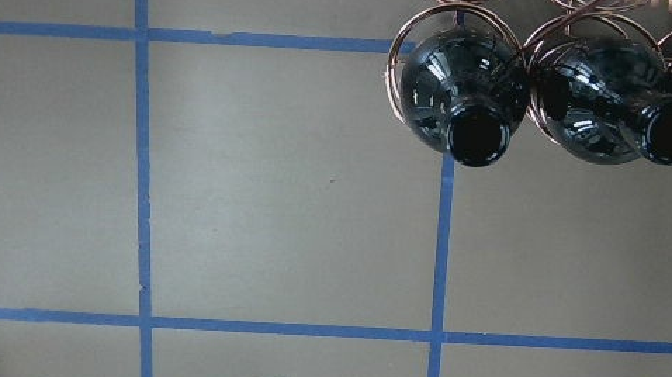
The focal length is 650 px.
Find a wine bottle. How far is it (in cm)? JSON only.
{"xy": [464, 79], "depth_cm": 33.2}
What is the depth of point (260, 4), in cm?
50.4
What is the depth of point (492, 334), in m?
0.552
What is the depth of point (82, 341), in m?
0.553
